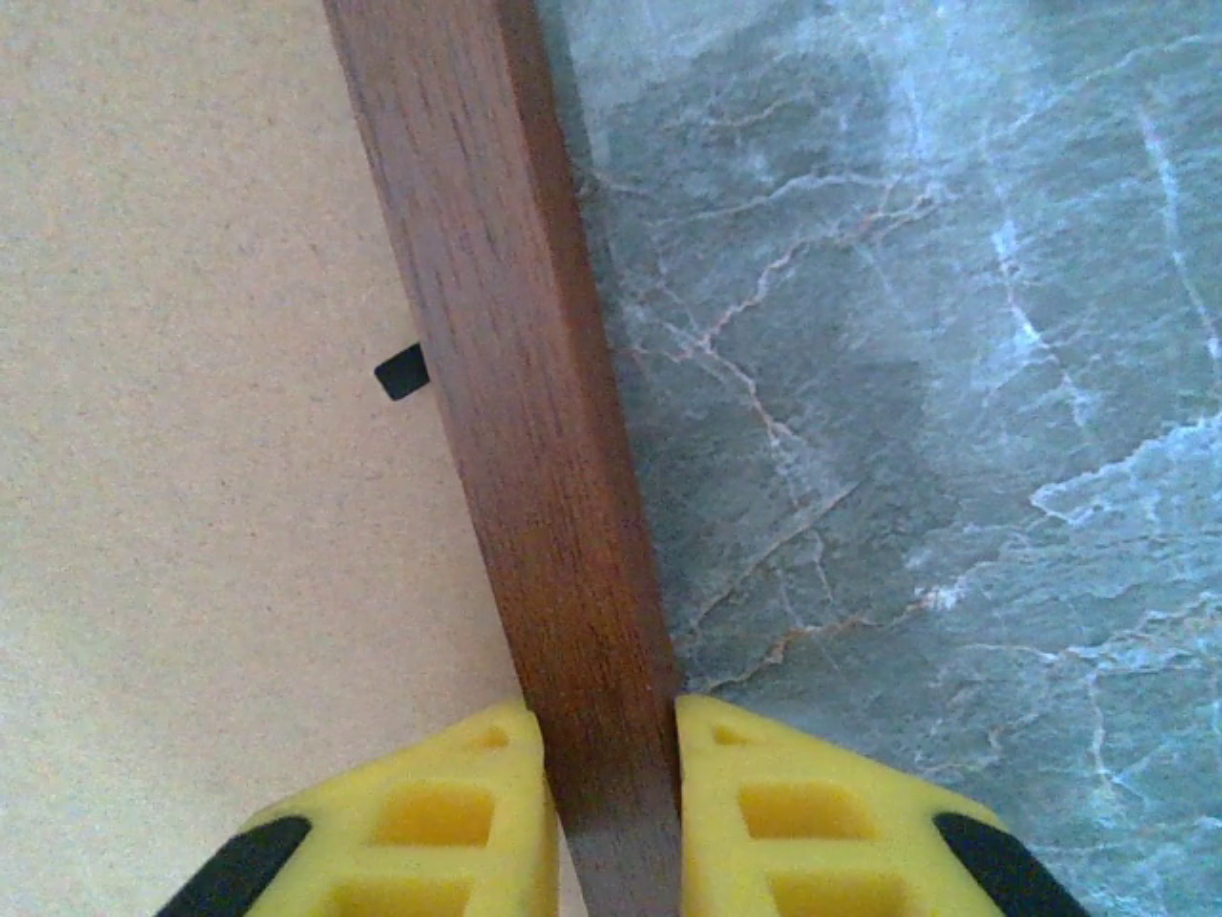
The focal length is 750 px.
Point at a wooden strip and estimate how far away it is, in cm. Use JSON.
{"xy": [447, 77], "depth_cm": 6.4}
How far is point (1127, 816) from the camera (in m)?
0.10
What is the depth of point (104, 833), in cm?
12.5
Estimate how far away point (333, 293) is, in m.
0.09
